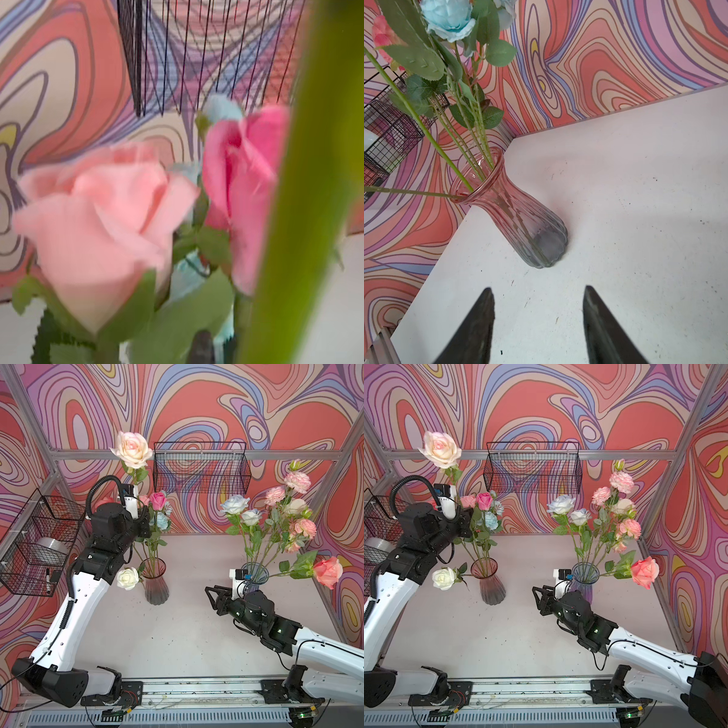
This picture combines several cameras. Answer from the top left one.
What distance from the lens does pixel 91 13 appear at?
0.425m

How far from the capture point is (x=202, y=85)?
20.12 inches

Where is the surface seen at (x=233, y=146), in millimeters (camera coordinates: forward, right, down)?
(130, 17, -11)

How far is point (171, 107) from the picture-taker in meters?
0.522

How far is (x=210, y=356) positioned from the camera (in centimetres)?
8.8

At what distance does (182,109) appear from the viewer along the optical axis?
528 mm

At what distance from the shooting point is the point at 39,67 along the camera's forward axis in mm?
451

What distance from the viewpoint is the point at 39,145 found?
1.689ft

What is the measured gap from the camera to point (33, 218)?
4.77 inches

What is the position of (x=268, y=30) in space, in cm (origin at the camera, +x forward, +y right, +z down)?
(48.0, 10.8, -17.7)

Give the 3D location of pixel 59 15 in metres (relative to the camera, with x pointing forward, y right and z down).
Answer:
(0.419, -0.126, -0.164)

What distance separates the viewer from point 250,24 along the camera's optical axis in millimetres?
469
